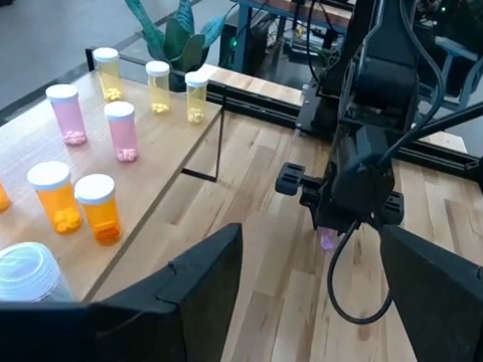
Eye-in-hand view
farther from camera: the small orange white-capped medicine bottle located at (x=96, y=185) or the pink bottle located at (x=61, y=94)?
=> The pink bottle.
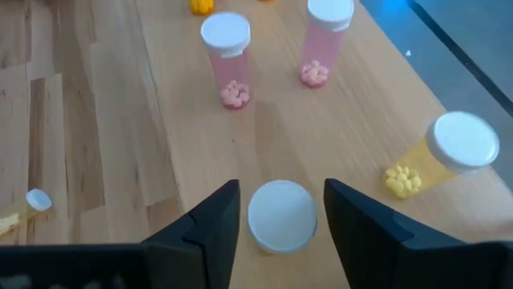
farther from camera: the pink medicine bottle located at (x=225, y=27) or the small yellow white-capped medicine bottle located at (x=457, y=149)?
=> The pink medicine bottle.
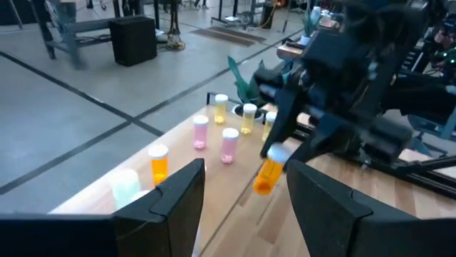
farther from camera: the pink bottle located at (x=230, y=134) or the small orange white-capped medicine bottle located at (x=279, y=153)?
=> The pink bottle.
